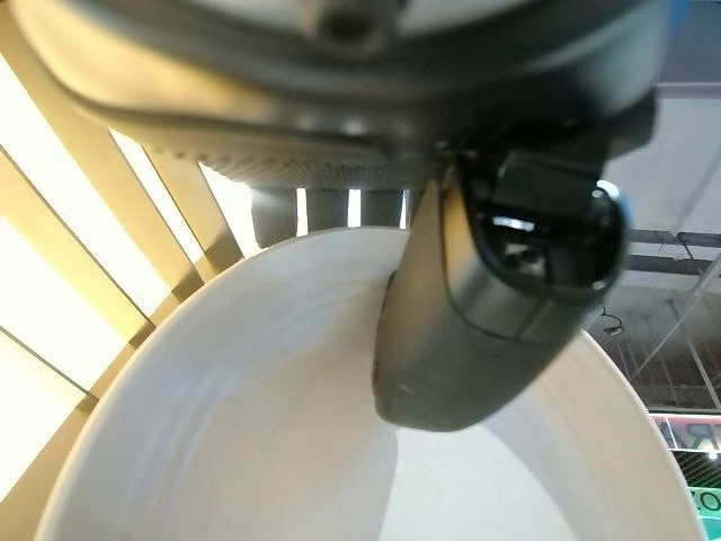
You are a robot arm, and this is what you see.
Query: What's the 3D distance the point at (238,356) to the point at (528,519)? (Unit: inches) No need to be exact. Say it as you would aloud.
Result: Five inches.
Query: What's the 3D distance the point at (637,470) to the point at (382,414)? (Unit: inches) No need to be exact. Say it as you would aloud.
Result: Three inches.
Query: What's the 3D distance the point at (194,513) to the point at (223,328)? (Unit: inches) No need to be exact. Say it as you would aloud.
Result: Two inches.
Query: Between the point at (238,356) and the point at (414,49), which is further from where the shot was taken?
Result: The point at (238,356).
